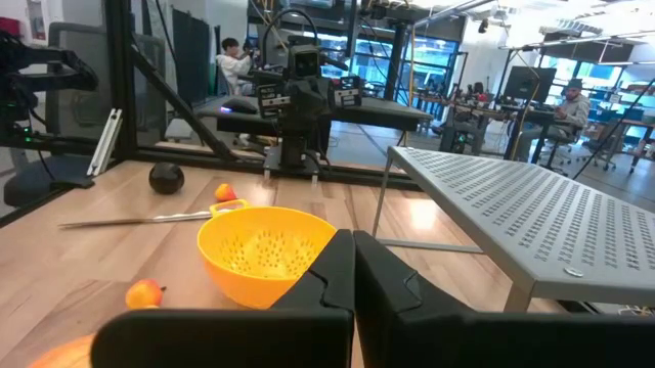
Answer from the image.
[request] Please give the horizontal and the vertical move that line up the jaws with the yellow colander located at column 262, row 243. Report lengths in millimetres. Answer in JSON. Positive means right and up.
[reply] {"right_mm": -87, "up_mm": -154}
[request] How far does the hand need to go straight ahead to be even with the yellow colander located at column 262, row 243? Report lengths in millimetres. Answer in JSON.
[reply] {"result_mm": 262}
